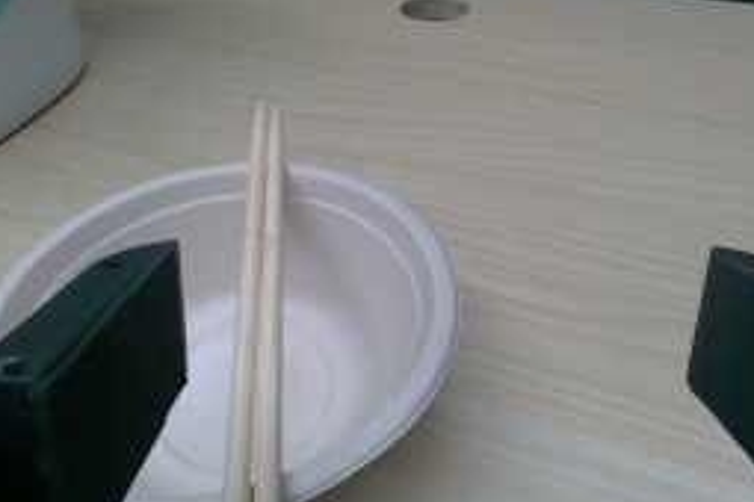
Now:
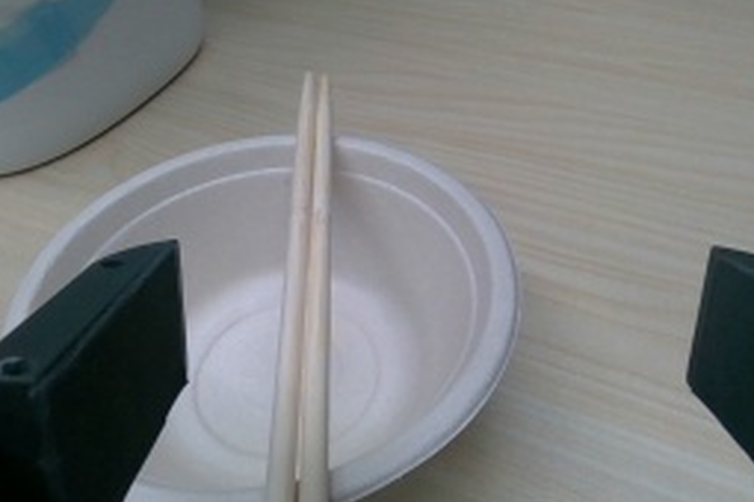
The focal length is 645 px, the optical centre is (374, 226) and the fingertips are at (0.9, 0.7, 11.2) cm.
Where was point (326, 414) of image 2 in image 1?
[279, 423]
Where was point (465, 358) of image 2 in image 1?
[409, 366]
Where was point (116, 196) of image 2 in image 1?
[75, 225]
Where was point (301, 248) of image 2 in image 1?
[254, 268]
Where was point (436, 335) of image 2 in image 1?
[384, 347]
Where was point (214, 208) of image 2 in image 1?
[170, 234]
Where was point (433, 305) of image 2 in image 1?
[381, 320]
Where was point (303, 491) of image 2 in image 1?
[257, 493]
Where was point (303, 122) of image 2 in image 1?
[254, 150]
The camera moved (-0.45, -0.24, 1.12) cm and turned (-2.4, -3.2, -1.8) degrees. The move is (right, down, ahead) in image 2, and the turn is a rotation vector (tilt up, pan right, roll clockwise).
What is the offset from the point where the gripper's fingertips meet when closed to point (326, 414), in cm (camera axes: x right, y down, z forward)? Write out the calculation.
In image 1: (279, 423)
Lens distortion: small
With the camera's turn undone = (279, 423) rotated by (2.4, 3.2, 1.8) degrees = (311, 390)
Parallax in y = 390 − 414 = -24 px
Pixels from centre = 390 − 226 = 164 px
Depth = (focal length × move down − pixels from centre × move ahead) ÷ parallax = (645 × (-0.24) − 164 × 1.12) ÷ (-24) = (-154.8 − 183.68) ÷ (-24) = -338.48 ÷ (-24) = 14.1 cm
Right of the camera = (x − centre x) × depth ÷ focal length = (326 − 374) × 14.1 ÷ 645 = -1.0 cm
Down from the camera = (y − centre y) × depth ÷ focal length = (414 − 226) × 14.1 ÷ 645 = 4.1 cm
Offset = (right, down, depth) − fingertips = (-1.0, 4.1, 14.1) − (0.9, 0.7, 11.2) = (-1.9, 3.4, 2.9) cm
Is that point where the fingertips would close? no
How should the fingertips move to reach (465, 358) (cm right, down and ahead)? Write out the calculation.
In image 1: (409, 366)
Lens distortion: small
With the camera's turn undone = (409, 366) rotated by (2.4, 3.2, 1.8) degrees = (441, 340)
Parallax in x = 441 − 465 = -24 px
Pixels from centre = 441 − 374 = 67 px
Depth = (focal length × move right − pixels from centre × move ahead) ÷ parallax = (645 × (-0.45) − 67 × 1.12) ÷ (-24) = (-290.25 − 75.04) ÷ (-24) = -365.29 ÷ (-24) = 15.2 cm
Right of the camera = (x − centre x) × depth ÷ focal length = (465 − 374) × 15.2 ÷ 645 = 2.1 cm
Down from the camera = (y − centre y) × depth ÷ focal length = (358 − 226) × 15.2 ÷ 645 = 3.1 cm
Offset = (right, down, depth) − fingertips = (2.1, 3.1, 15.2) − (0.9, 0.7, 11.2) = (1.2, 2.4, 4.0) cm
Is that point where the fingertips would close? no
